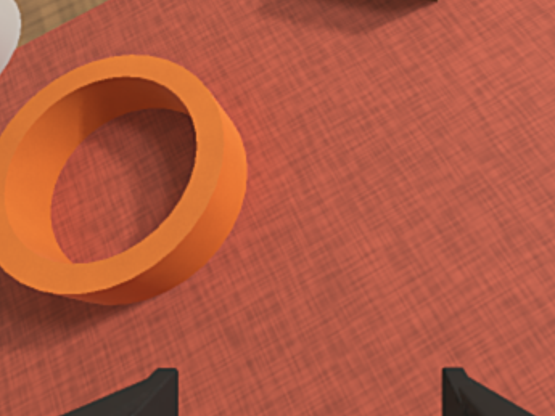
The surface at <345, 296> is at a depth of 17 cm.
The straight-line distance between the surface at <517, 119> and the surface at <18, 314> is 21 cm.
Between the surface at <211, 48> and the surface at <512, 358>, the one more in the foreground is the surface at <512, 358>.
In the comparison between the surface at <140, 269> and the surface at <319, 18>, the closer to the camera is the surface at <140, 269>.
distance from the surface at <319, 18> to the surface at <211, 48> is roughly 5 cm
The estimated depth of the surface at <517, 119> from the camera is 17 cm.
distance from the surface at <512, 358> to the surface at <140, 269> is roughly 13 cm
